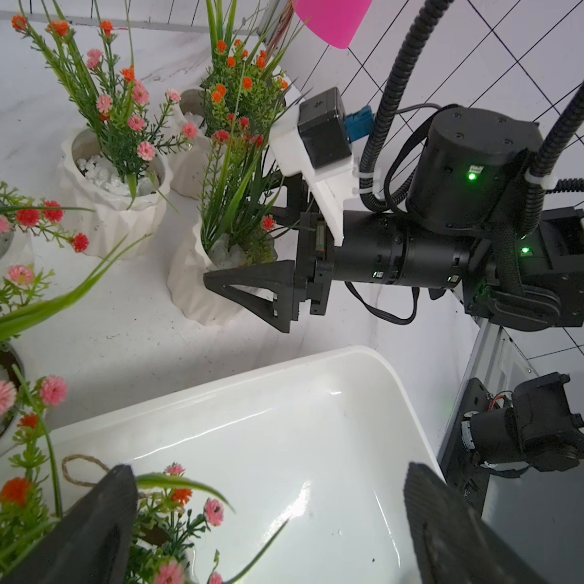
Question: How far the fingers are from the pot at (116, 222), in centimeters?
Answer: 24

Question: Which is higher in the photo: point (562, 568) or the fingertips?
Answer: the fingertips

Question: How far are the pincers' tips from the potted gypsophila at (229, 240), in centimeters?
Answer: 23

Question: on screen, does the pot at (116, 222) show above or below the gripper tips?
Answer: above

